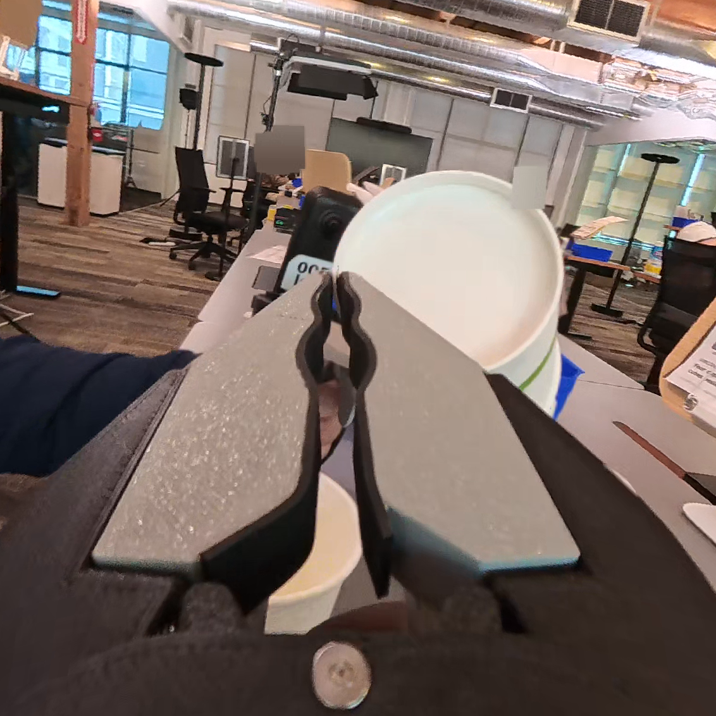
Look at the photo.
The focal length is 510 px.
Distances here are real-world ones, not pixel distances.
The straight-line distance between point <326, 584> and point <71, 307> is three hundred fifteen centimetres.
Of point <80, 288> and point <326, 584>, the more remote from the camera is point <80, 288>.
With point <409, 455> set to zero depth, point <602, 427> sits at sixty centimetres.
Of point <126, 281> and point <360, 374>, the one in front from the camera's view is point <360, 374>.
